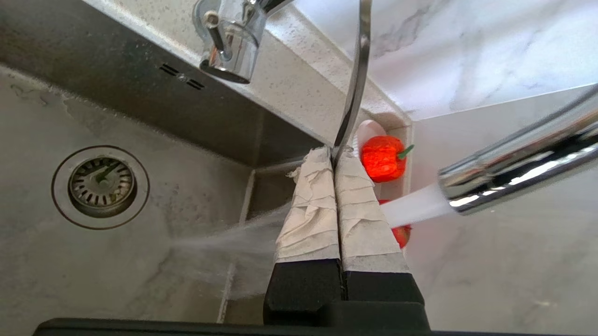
what depth is the surface at (x=183, y=104) at
Roughly is fine.
=> Estimated at 43 centimetres.
Which is further into the scene, the surface at (x=398, y=69) or the surface at (x=549, y=244)?
=> Looks like the surface at (x=398, y=69).
Okay, the surface at (x=384, y=193) versus the surface at (x=58, y=24): which one's closer to the camera?
=> The surface at (x=58, y=24), I think.
From the camera, how far is the surface at (x=370, y=163)? Roughly is fine.
=> The surface at (x=370, y=163) sits about 50 centimetres away.
distance from camera to the surface at (x=541, y=312)? Roughly is fine.
=> I'd estimate 37 centimetres.
